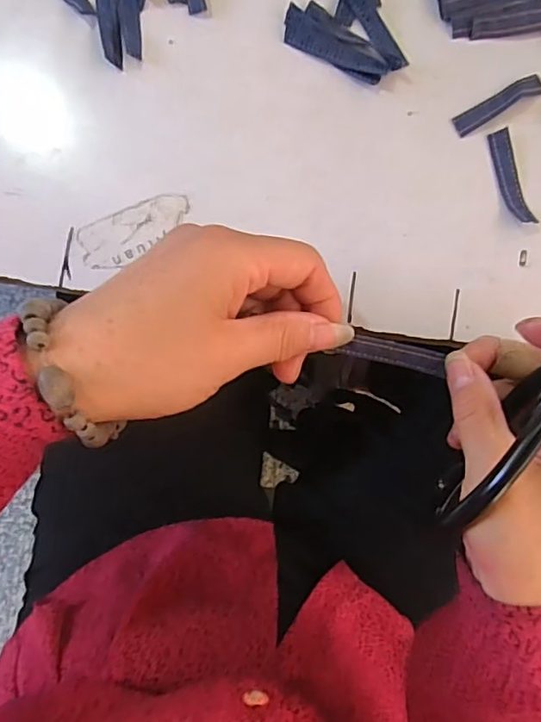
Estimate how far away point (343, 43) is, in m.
0.285
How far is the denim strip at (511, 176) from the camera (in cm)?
29.5
